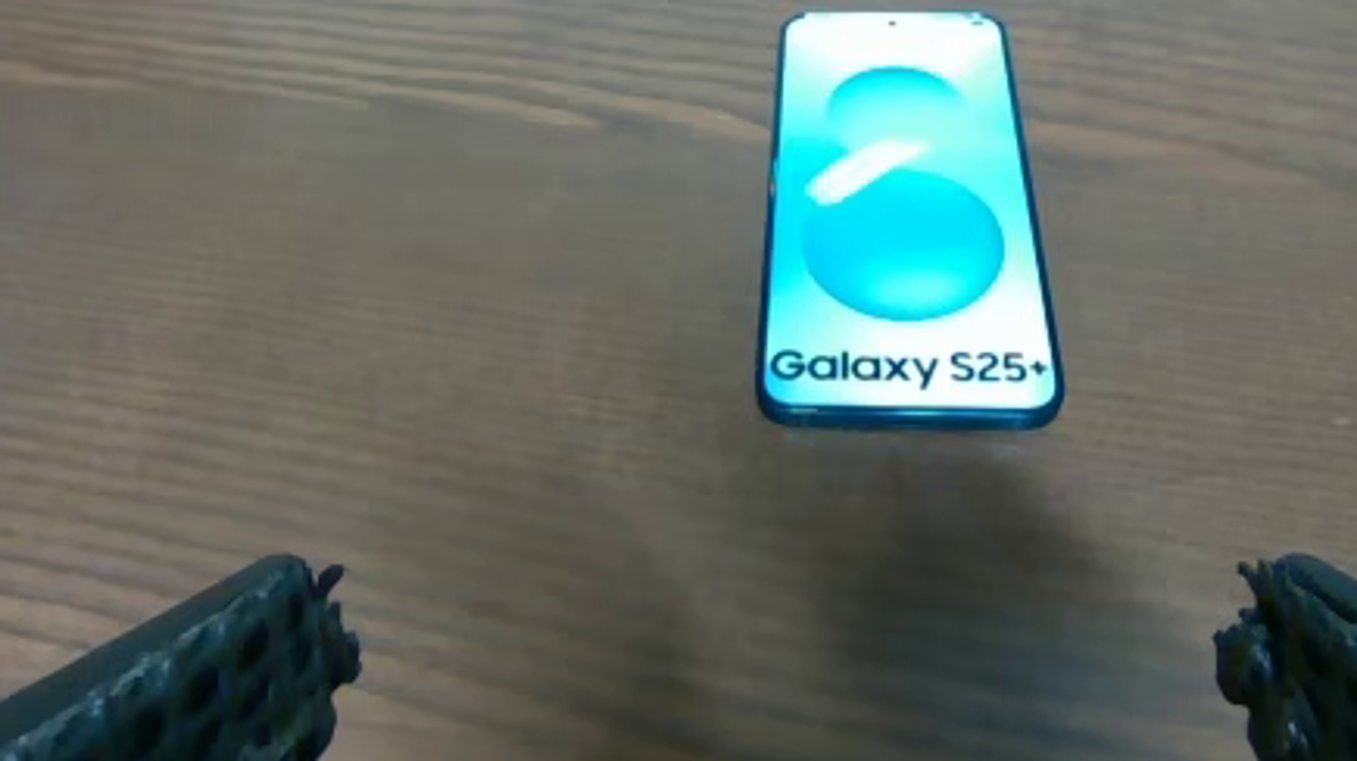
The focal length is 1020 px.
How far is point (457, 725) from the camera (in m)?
0.205
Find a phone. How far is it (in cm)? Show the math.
Position in the image: (909, 335)
Opposite edges: (768, 219), (1034, 219)
Apparent size = 1034 - 768 = 266 px
Physical size ~ 7.3 cm
Distance from the camera = focal length * physical size / apparent size = 1020 * 7.3 / 266 = 28.0 cm
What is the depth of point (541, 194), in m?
0.304
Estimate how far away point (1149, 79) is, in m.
0.336
